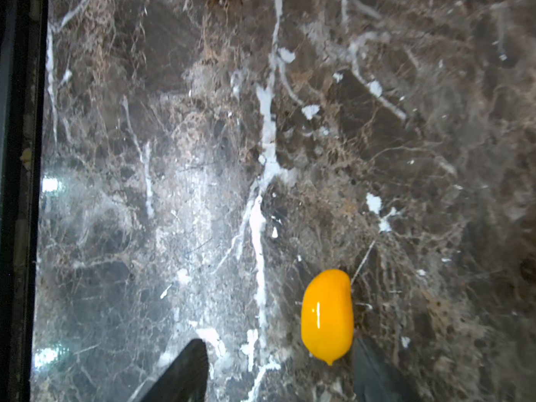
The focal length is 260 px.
Input: Camera-to-small oval yellow-orange fruit near (327, 323) range, in inches? Use a full sentence.
Output: Judging by eye, the small oval yellow-orange fruit near (327, 323) is 4.7 inches from the camera.
Input: Measured side to side, is the small oval yellow-orange fruit near (327, 323) larger than 0.4 inches?
Output: yes
